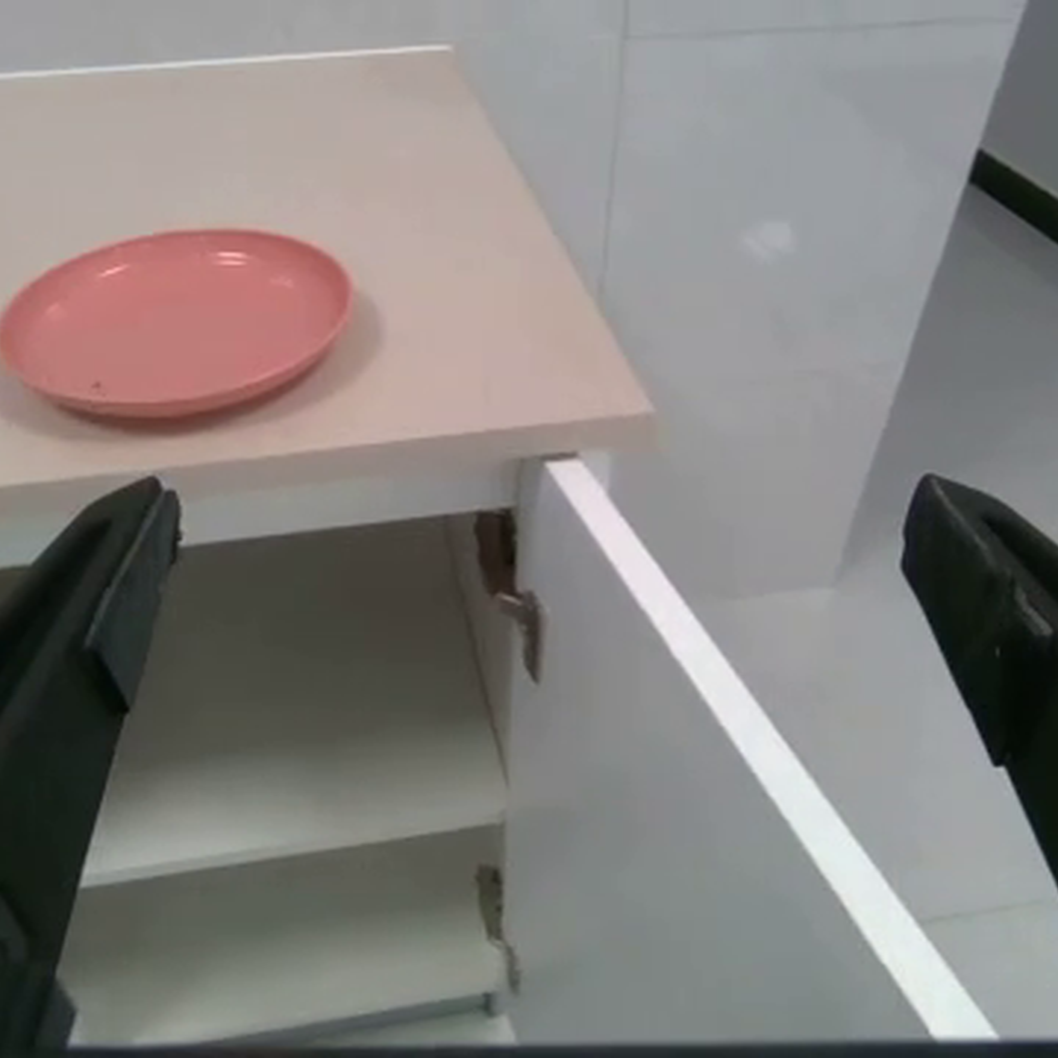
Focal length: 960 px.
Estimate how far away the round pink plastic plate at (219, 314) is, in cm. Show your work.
Actual span ≈ 16.6 cm
Edge pixels: (4, 358), (349, 289)
Span in pixels = √((349 - 4)² + (358 - 289)²) = 352 px
Depth = focal length × actual span / span in pixels = 960 × 16.6 / 352 = 45.3 cm
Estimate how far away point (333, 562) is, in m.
0.858
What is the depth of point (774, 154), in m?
1.004
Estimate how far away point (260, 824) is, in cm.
68.2
